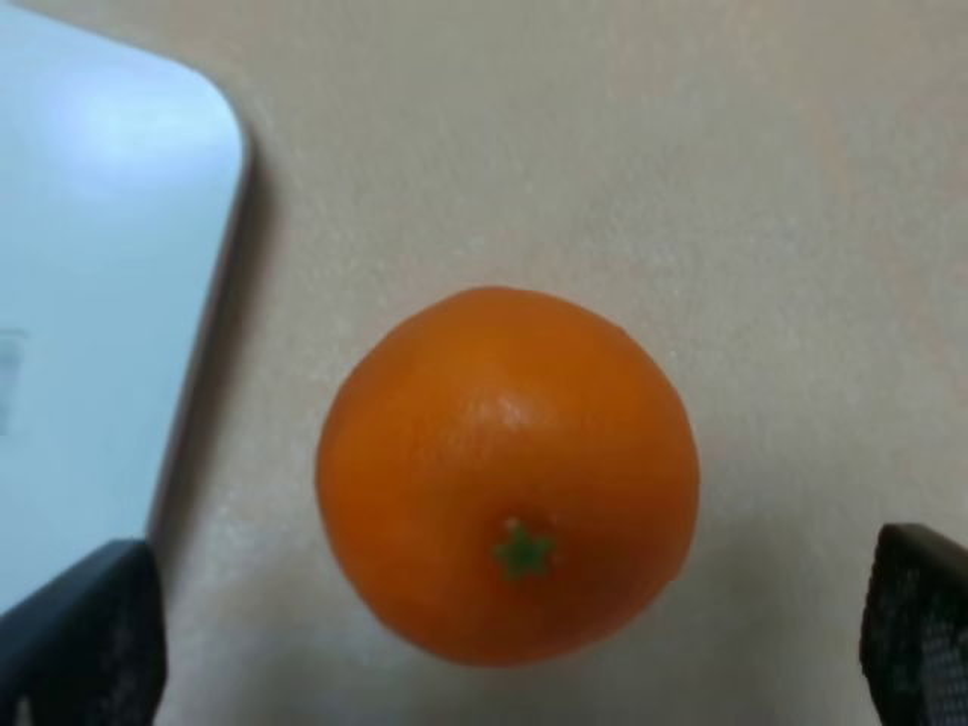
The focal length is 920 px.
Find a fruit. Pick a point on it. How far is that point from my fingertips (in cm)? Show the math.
Where the fingertips would meet: pixel (506, 593), depth: about 12.0 cm
Fruit: pixel (508, 468), depth: about 14.5 cm
Ahead = object depth - fingertip depth = 14.5 - 12.0 = 2.5 cm
Right of the fingertips: about 0.1 cm
Down from the fingertips: about -1.3 cm
Straight-line distance = sqrt(ahead^2 + right^2 + down^2) = sqrt(2.5^2 + 0.1^2 + (-1.3)^2) = 2.8 cm
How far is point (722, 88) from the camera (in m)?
0.194
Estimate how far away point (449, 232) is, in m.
0.197
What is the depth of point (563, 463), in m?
0.146
